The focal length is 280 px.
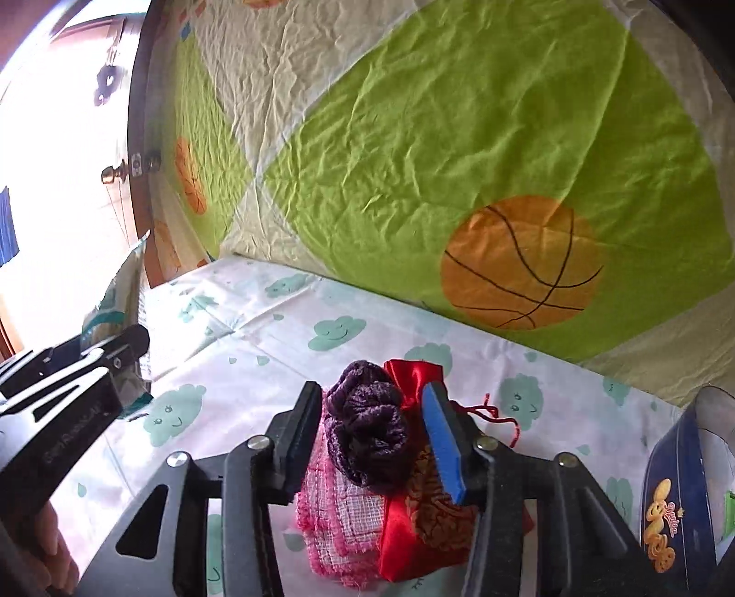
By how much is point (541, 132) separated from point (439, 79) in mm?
91

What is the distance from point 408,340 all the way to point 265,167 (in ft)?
0.874

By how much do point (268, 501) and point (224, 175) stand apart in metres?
0.433

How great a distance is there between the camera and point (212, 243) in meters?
0.487

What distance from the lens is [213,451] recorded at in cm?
15.7

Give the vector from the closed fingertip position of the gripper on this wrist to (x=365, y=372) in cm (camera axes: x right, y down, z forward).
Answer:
(-0.3, -1.0, 0.2)

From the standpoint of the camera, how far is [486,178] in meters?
0.190

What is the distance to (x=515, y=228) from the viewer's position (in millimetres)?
199

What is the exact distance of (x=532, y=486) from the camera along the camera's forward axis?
0.061 meters

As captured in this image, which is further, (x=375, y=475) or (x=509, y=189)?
(x=509, y=189)

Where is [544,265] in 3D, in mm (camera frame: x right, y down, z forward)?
(147, -43, 203)

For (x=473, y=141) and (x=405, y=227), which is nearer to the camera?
(x=473, y=141)

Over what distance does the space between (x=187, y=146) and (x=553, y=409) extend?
2.157 ft

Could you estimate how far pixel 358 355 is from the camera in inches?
10.16

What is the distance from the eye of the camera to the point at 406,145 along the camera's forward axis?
0.680ft

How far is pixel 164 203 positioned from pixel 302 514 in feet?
2.439

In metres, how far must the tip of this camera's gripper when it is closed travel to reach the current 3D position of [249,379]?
0.137

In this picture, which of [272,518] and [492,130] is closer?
[272,518]

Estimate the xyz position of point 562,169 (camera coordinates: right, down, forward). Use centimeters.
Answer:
(14.3, -10.9, 15.3)

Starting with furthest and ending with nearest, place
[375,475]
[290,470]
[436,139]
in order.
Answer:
1. [436,139]
2. [375,475]
3. [290,470]

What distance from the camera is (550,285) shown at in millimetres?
212

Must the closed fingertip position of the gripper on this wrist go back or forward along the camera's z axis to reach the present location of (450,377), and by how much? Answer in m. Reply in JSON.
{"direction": "forward", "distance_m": 0.108}

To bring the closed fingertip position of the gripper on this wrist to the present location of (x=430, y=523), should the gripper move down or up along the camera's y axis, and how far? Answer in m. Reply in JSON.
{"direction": "down", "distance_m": 0.053}

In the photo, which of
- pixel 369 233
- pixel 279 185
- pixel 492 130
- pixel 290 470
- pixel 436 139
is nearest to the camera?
pixel 290 470

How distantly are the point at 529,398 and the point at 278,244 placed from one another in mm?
357

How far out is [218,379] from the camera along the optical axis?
0.700 feet

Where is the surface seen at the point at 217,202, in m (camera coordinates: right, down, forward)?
(-0.256, -0.191, 0.394)
